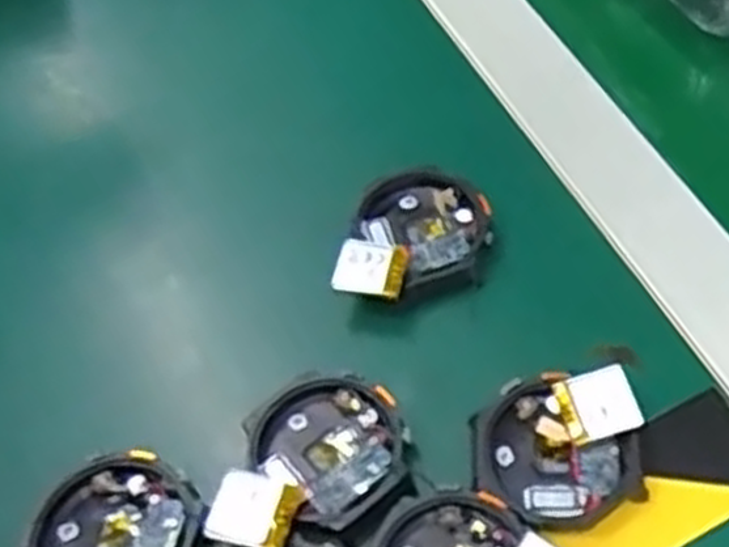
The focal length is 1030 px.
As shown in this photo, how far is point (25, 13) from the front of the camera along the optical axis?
1.948 ft

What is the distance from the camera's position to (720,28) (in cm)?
44.1

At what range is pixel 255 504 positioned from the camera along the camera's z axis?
1.059 feet

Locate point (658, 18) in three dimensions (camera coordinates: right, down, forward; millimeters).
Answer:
(149, -129, 504)

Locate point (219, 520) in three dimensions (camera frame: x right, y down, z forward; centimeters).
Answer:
(-4.2, 7.3, 32.3)

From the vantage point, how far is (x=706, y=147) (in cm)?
50.6

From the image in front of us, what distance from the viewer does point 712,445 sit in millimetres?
328

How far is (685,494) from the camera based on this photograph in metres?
0.322

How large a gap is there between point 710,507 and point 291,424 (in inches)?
5.39

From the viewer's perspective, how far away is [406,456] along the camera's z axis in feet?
1.091

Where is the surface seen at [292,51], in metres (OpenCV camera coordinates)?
(-0.048, -0.150, 0.699)

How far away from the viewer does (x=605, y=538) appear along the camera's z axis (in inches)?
12.46

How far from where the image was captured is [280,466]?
332mm

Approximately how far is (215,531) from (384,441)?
57mm
